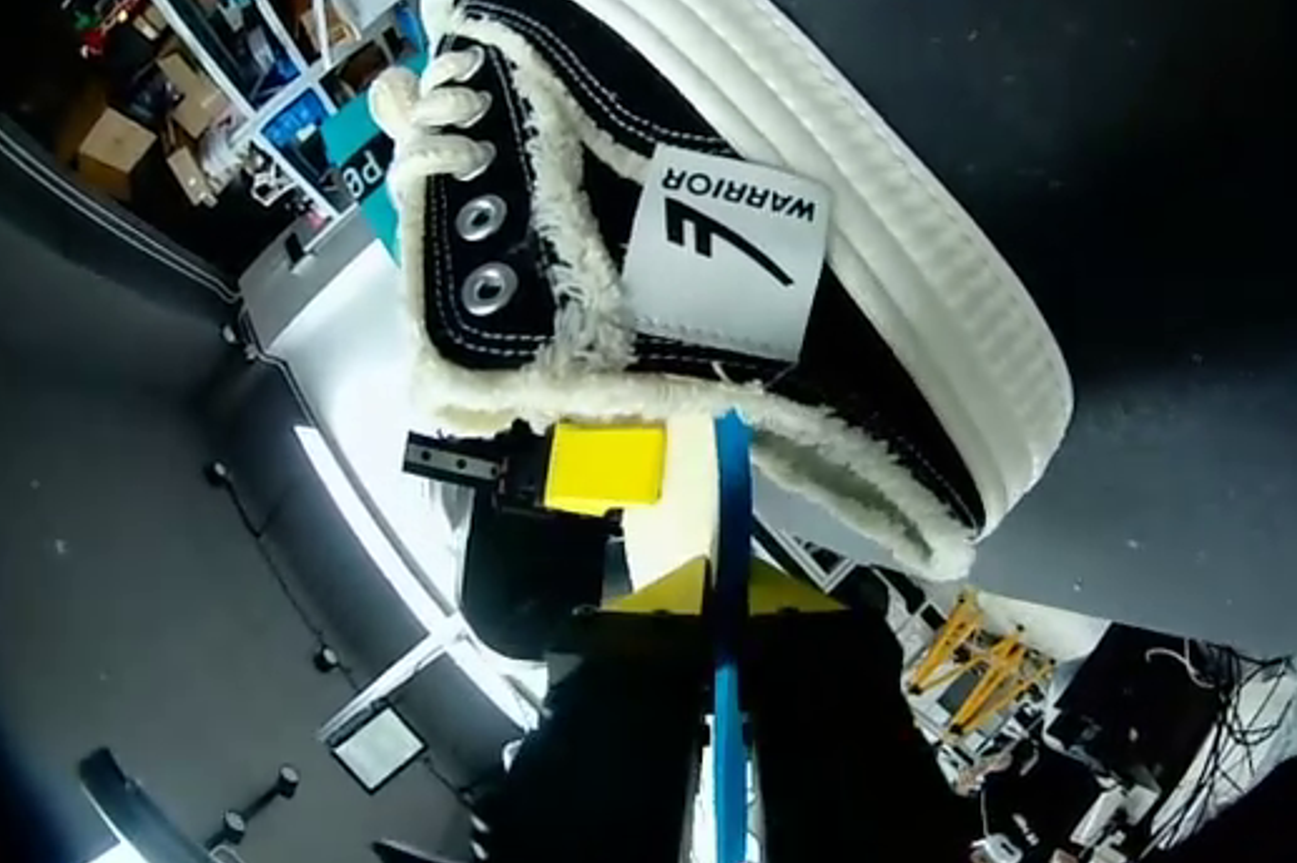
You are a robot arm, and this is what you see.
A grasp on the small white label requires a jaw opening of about 3.6 cm.
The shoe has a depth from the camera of 10.1 cm.
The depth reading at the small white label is 9.7 cm.
